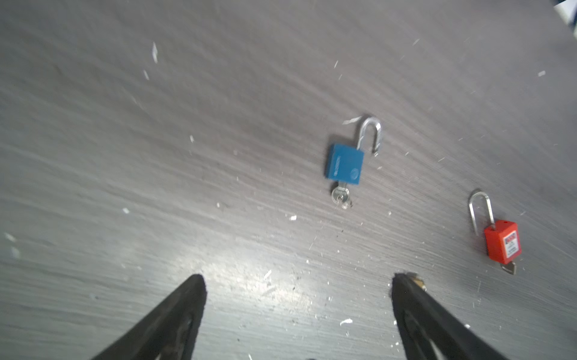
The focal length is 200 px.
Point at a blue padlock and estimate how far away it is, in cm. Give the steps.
Location: (345, 156)
Edge pixels: (330, 147), (362, 164)
Size in pixels = √((362 − 330)² + (164 − 147)²) = 36 px
True size ≈ 3.8 cm
Distance = focal length × true size / size in pixels = 200 × 3.8 / 36 = 21.1 cm
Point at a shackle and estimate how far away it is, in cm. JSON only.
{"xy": [477, 193], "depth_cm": 28.6}
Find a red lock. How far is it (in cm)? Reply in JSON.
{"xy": [502, 233], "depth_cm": 28.2}
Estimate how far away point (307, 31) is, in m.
0.200
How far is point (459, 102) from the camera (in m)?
0.270
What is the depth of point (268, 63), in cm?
19.0
